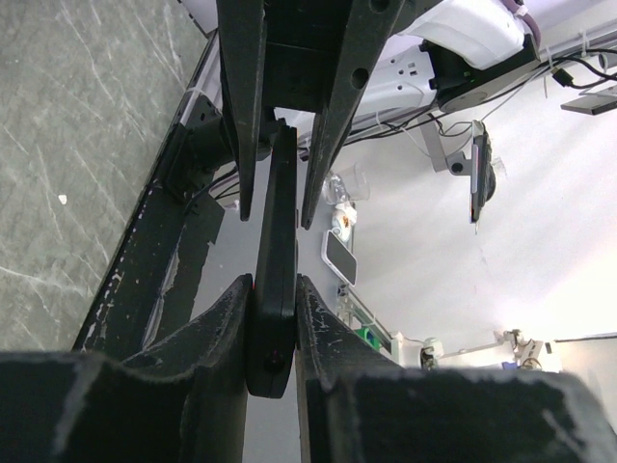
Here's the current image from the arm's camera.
What's the camera depth reading for the spot at pixel (124, 49)? approx. 52.8 centimetres
Which is farther away in this picture, the spot at pixel (534, 77) or the remote at (275, 270)? the spot at pixel (534, 77)
For this image, is the spot at pixel (429, 85) less than 31 centimetres away from the camera? Write 1 for yes and 0 for no. 0
If you measured from the camera, would the spot at pixel (449, 231) or the spot at pixel (482, 292) be closer? the spot at pixel (449, 231)
Under 110 centimetres from the camera, the spot at pixel (430, 75)? Write 1 for yes and 0 for no. 1
Need depth of the spot at pixel (145, 438) from the camera. approx. 4.3 centimetres
